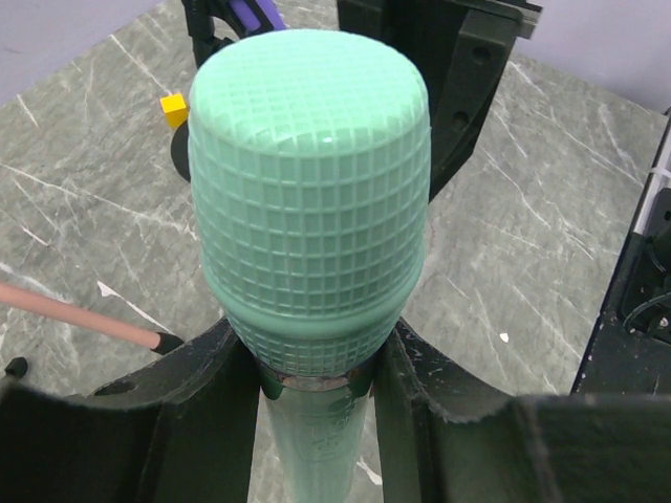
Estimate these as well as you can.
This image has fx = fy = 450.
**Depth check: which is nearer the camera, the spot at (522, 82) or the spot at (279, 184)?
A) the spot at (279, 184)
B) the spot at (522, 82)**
A)

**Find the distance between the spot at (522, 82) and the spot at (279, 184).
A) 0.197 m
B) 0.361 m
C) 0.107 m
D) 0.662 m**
D)

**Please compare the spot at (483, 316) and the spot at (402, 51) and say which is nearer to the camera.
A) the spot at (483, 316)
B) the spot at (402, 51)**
B)

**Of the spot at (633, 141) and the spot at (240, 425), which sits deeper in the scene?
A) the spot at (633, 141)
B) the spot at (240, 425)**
A)

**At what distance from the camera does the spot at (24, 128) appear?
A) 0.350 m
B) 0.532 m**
B)

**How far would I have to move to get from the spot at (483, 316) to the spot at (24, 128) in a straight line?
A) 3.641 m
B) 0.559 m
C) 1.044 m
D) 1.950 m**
B)

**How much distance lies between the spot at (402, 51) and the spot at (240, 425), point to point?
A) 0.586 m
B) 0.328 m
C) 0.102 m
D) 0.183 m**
D)

